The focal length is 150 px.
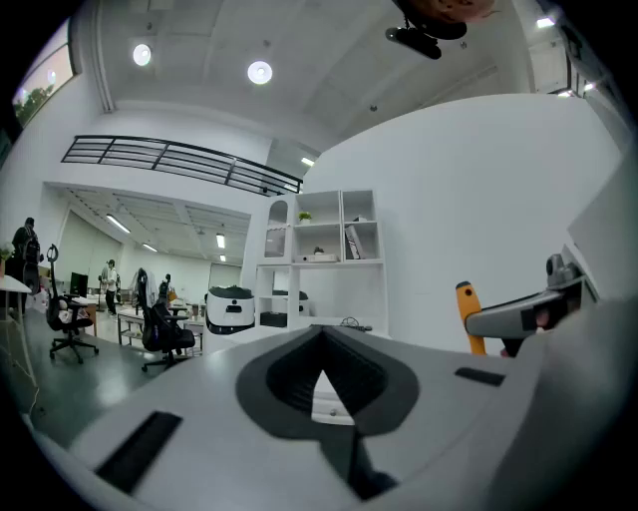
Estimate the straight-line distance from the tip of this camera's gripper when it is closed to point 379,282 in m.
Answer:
1.20

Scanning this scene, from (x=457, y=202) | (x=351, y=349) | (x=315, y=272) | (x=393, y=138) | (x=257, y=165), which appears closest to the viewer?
(x=351, y=349)

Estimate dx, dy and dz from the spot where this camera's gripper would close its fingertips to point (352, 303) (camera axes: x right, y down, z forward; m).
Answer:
(0.329, 0.451, 1.440)

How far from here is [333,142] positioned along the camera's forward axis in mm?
4217

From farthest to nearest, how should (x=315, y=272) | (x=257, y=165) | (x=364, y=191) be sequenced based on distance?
(x=257, y=165) → (x=315, y=272) → (x=364, y=191)

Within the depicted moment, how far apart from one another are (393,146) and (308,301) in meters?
2.33

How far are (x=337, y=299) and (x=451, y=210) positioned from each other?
143.7 centimetres

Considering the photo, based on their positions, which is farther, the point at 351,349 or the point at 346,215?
the point at 346,215

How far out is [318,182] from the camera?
2.73m

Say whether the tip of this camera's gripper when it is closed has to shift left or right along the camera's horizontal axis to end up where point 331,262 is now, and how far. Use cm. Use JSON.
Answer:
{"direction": "right", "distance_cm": 7.0}

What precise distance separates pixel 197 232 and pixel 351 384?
15.082 ft

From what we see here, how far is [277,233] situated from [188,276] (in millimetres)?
5244

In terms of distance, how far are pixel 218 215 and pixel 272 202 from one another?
2485 mm

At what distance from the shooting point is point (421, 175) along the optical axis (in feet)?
3.64

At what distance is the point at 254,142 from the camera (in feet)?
10.73

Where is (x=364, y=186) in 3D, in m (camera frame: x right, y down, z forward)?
(0.531, -0.864, 1.705)

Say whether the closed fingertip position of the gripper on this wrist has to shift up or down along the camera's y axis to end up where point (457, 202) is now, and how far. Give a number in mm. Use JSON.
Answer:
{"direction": "up", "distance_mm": 459}

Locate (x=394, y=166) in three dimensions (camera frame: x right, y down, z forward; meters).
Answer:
(0.778, -0.961, 1.365)

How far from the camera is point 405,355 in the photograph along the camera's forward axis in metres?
0.06

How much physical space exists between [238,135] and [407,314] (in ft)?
16.37

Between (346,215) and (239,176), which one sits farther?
(239,176)

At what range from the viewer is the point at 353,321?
1184 millimetres

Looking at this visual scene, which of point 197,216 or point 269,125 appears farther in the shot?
point 269,125

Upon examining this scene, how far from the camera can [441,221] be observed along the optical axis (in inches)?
37.49

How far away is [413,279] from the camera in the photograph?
1.08 m

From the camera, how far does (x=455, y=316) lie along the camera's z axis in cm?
77.3

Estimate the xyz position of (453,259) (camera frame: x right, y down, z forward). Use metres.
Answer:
(0.922, 0.023, 0.852)
